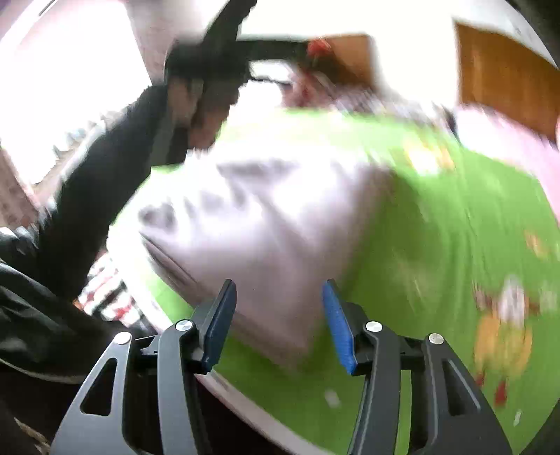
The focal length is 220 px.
**Question:** Measure how much further back the spot at pixel <241, 237> is relative to the spot at pixel <256, 315>. A rough figure will do. Use a full sentence.
**Answer:** In this image, the spot at pixel <241, 237> is behind the spot at pixel <256, 315> by roughly 4 cm.

**Question:** What's the camera's distance to the spot at pixel <144, 99>? A rough figure will do. Use a full sentence.
**Answer:** The picture puts the spot at pixel <144, 99> at a depth of 14 cm.

**Question:** depth of the spot at pixel <221, 210>
A rough figure will do. Use a full sentence.
**Answer:** From where the picture was taken, the spot at pixel <221, 210> is about 22 cm away.

